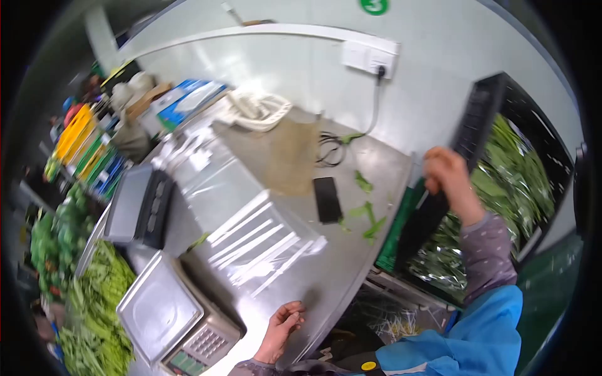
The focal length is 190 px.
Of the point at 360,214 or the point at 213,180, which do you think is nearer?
the point at 360,214

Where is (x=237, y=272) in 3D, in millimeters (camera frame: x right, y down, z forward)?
(-175, 244, 533)

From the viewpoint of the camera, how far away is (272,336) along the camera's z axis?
11.85 inches

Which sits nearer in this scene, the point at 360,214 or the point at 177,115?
the point at 360,214

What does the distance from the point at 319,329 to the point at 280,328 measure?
0.597 ft

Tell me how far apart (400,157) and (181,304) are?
898mm

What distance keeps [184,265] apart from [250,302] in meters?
0.250

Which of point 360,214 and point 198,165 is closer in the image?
point 360,214

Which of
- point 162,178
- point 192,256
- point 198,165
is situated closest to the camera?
point 192,256

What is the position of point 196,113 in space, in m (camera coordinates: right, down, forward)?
(-0.552, -0.442, 0.905)

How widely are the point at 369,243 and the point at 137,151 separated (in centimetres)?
248.7

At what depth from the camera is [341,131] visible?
823mm

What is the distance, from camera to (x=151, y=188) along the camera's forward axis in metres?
0.582

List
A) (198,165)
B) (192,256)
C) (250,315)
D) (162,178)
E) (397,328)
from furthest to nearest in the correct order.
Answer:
(397,328) → (198,165) → (162,178) → (192,256) → (250,315)

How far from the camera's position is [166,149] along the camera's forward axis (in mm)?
788

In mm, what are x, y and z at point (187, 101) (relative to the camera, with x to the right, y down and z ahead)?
(-702, -596, 1010)

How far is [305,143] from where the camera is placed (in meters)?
0.739

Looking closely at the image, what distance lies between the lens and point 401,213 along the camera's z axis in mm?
750

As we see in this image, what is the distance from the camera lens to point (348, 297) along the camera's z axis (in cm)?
44.9

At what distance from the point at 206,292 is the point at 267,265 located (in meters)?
0.214

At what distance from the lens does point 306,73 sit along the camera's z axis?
28.28 inches

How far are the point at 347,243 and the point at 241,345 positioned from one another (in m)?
0.455

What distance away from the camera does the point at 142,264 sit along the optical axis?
0.529 metres
